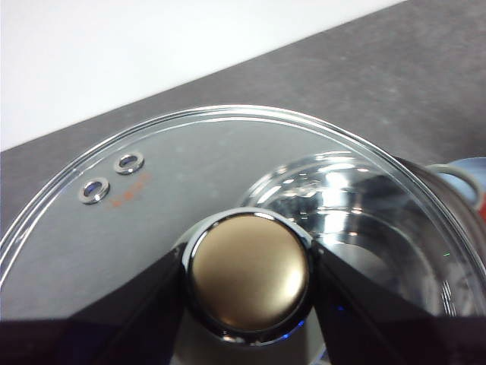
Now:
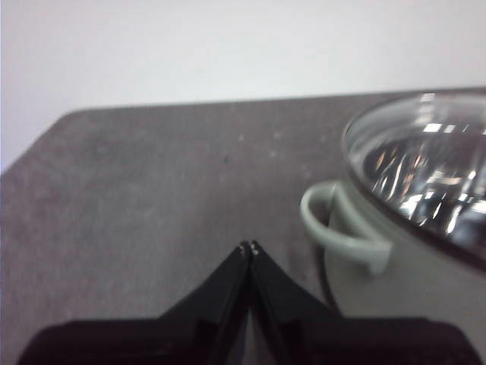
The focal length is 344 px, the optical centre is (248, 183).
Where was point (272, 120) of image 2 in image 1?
hidden
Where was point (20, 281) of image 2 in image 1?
out of view
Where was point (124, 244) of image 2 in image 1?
hidden
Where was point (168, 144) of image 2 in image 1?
hidden
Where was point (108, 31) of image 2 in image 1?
out of view
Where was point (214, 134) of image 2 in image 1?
hidden
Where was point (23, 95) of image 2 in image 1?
out of view
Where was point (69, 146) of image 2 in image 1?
out of view
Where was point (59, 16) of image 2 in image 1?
out of view
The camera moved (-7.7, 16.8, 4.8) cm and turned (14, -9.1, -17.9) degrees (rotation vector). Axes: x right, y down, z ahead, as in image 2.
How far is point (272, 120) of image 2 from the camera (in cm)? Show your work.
Same point in image 1: hidden, so can't triangulate
Depth ≈ 67.3 cm
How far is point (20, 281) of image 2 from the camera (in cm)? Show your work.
Same point in image 1: out of view, so can't triangulate
Depth ≈ 34.8 cm
